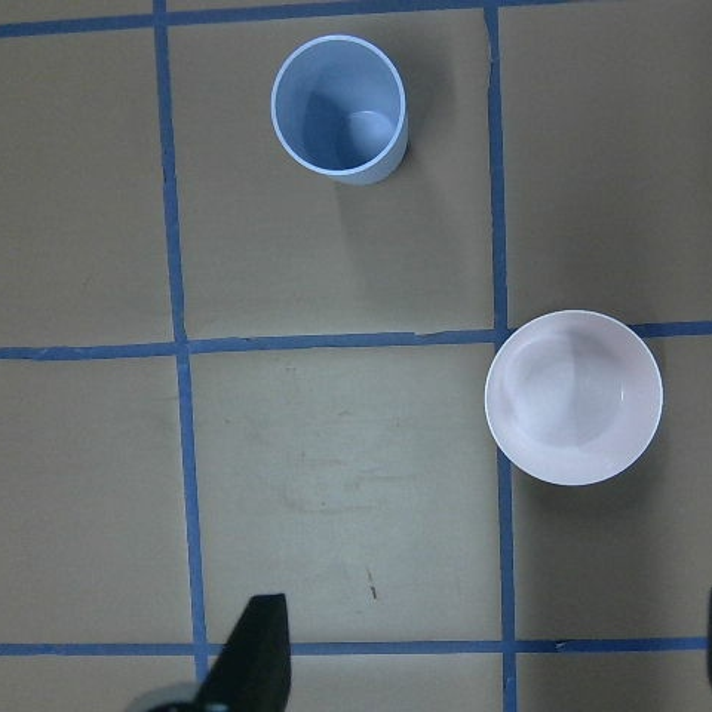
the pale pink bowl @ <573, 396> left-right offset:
8.4 centimeters to the right
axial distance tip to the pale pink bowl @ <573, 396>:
34.0 centimeters
